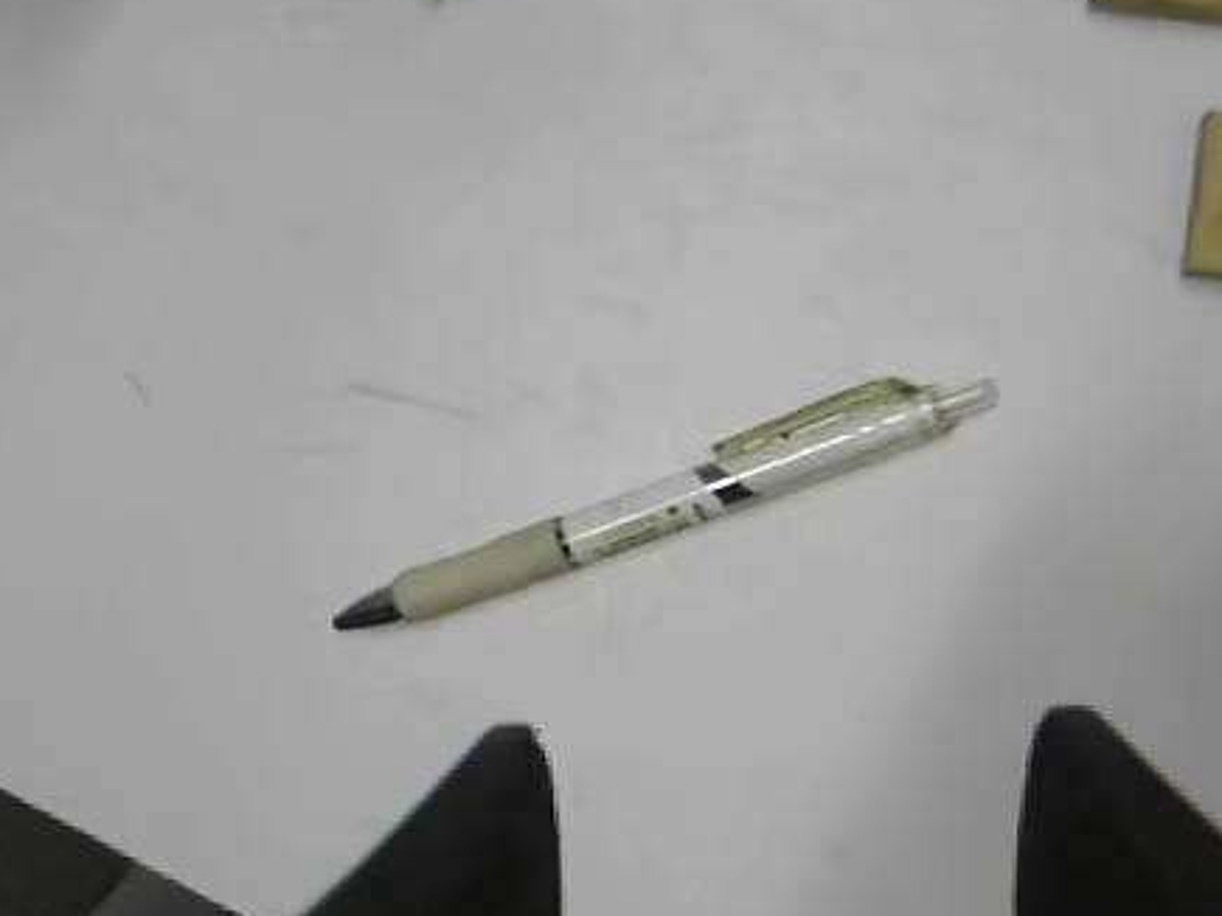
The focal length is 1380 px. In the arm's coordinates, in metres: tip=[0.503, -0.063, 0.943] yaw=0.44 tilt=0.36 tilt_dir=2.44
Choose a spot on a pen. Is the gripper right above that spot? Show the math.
Pen: pixel (664, 504)
Spot straight below the gripper: (898, 584)
Gap right in the picture ≈ -0.047 m
Gap up in the picture ≈ 0.017 m
Picture right, in the arm's axes = (cos(yaw), sin(yaw)) = (cos(0.44), sin(0.44)) = (0.905, 0.426)
Picture up, in the arm's axes = (-sin(yaw), cos(yaw)) = (-0.426, 0.905)
Move = gap right · picture right + gap up · picture up = -0.047 · (0.905, 0.426) + 0.017 · (-0.426, 0.905) = (-0.050, -0.005) m
New position = tip + move = (0.503, -0.063) + (-0.050, -0.005) = (0.453, -0.068) m
Distance to move = √((-0.050)² + (-0.005)²) = 0.050 m
Lined up (within 0.02 m)? 0.050 ≥ 0.02, so no
